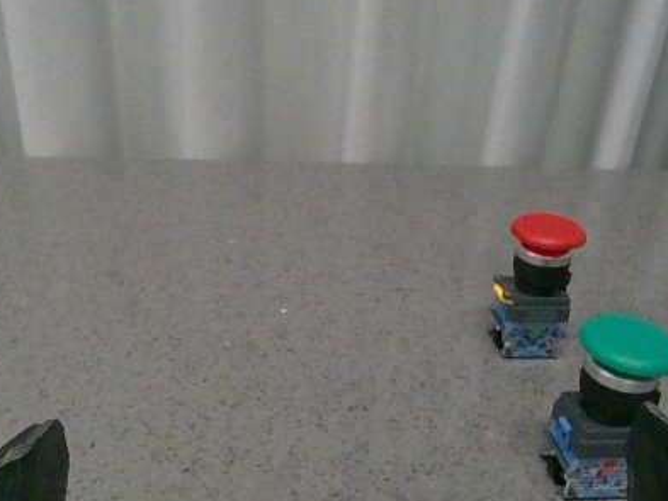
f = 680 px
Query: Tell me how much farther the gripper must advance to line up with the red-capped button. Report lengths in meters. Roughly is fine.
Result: About 0.24m.
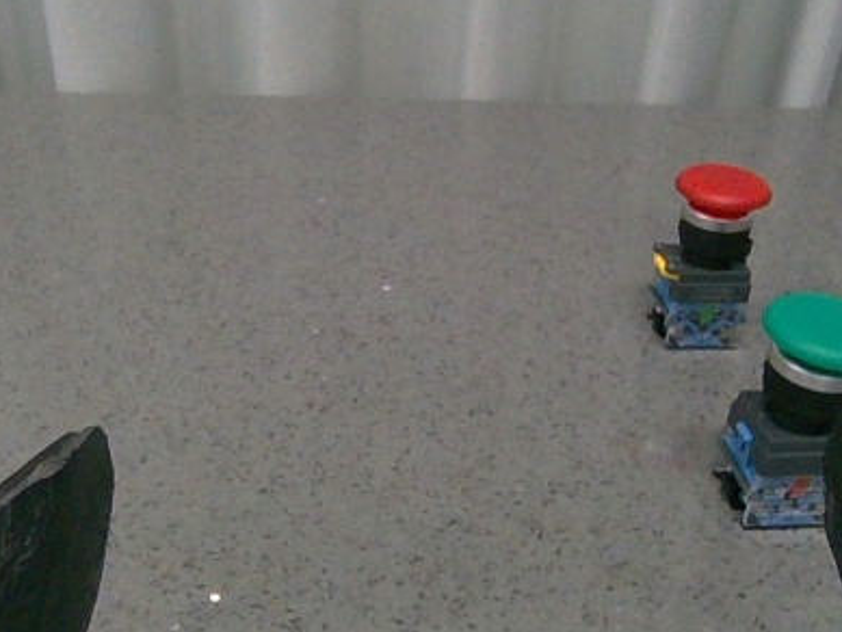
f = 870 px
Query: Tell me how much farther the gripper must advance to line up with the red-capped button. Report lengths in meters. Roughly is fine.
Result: About 0.25m.
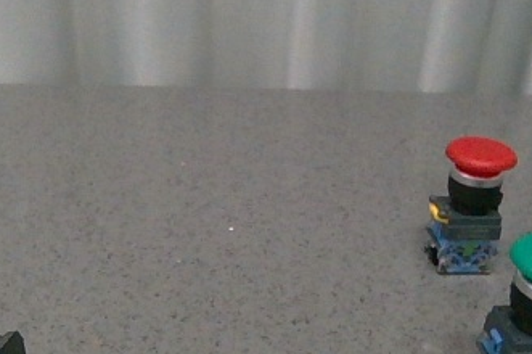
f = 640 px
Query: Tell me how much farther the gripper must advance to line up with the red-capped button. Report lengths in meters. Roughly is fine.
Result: About 0.25m.
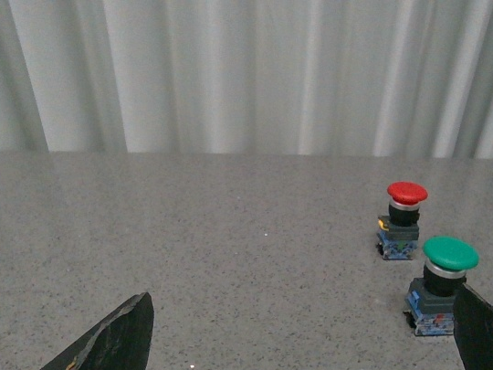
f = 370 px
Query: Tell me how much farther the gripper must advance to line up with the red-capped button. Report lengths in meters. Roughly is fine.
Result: About 0.25m.
